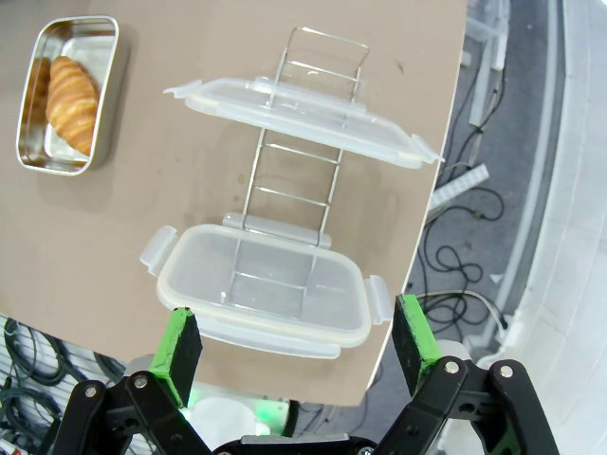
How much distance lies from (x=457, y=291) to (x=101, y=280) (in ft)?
4.672

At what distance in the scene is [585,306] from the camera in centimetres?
96.4

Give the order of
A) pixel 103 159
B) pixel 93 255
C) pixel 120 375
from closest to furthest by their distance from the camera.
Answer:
pixel 103 159 → pixel 93 255 → pixel 120 375

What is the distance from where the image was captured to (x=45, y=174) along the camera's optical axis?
14.42 inches

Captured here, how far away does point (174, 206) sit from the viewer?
0.386m

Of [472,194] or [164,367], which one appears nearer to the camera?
[164,367]

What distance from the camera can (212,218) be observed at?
0.392m

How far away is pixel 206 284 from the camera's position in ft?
0.918

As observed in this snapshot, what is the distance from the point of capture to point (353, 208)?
1.301ft

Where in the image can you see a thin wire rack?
[296,179]

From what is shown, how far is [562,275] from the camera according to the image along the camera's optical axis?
3.701 feet

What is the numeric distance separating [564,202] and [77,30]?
1.653 meters

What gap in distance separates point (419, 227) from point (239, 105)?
0.906 feet

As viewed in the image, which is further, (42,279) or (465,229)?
(465,229)

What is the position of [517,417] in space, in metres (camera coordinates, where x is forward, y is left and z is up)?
(0.070, -0.056, -0.048)

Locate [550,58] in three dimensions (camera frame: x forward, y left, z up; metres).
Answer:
(1.196, -1.183, 0.845)

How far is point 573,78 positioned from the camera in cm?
111.7

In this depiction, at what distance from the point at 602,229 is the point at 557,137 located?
0.525 m
